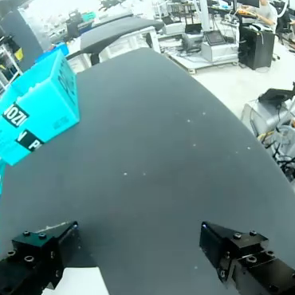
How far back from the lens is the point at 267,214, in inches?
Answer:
Around 8.0 inches
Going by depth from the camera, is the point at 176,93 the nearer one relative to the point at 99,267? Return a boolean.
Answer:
False
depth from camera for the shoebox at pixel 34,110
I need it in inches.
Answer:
Around 13.6 inches
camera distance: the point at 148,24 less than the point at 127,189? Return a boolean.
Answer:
False
